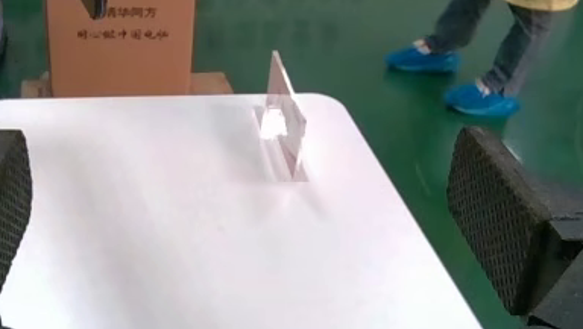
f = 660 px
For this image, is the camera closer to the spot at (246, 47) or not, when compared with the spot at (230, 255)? no
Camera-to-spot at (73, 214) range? roughly 0.79 metres
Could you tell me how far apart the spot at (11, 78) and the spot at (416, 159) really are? roughly 1.38 metres
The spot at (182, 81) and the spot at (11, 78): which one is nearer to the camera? the spot at (182, 81)
